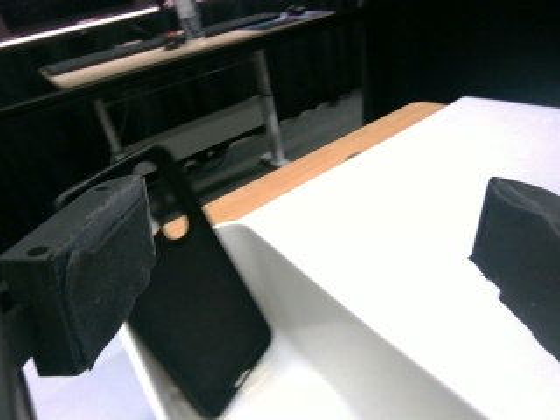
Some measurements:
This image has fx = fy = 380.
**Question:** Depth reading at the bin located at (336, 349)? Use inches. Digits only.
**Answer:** 8.3

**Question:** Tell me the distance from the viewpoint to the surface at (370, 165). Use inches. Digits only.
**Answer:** 20.0

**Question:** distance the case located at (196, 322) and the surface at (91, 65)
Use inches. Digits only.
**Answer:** 51.5

